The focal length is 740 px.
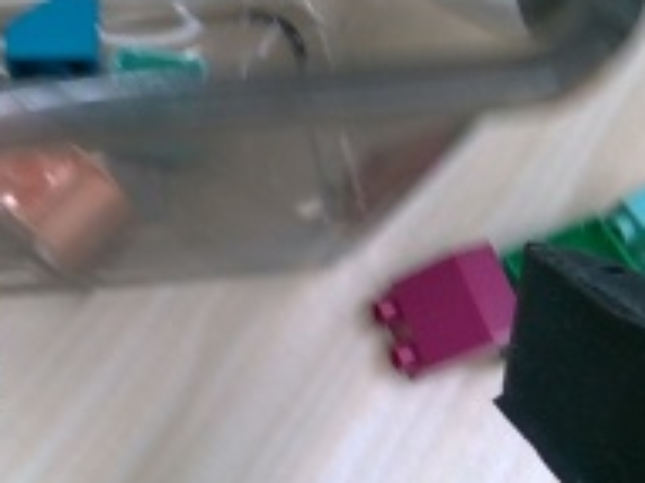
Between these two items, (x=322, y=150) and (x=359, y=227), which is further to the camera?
(x=359, y=227)

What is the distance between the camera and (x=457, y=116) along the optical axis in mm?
144

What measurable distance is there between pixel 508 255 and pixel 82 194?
0.160m

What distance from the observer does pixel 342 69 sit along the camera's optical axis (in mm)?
138

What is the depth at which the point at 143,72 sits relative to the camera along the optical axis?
251mm

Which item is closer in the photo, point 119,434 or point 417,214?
point 119,434

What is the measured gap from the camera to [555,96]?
148 millimetres

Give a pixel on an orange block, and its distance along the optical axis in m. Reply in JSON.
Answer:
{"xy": [45, 200], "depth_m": 0.176}

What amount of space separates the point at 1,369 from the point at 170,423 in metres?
0.058

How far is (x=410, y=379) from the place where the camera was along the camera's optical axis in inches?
9.93

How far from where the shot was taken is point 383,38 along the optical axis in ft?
1.026

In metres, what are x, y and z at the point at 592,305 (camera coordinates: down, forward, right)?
(0.007, 0.089, 0.030)

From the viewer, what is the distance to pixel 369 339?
0.256 meters

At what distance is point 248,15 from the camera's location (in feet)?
0.993

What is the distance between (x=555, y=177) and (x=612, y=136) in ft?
0.108

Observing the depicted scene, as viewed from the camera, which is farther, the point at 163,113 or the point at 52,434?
the point at 52,434

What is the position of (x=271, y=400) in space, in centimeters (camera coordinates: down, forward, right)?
(5.2, 24.0, -1.7)
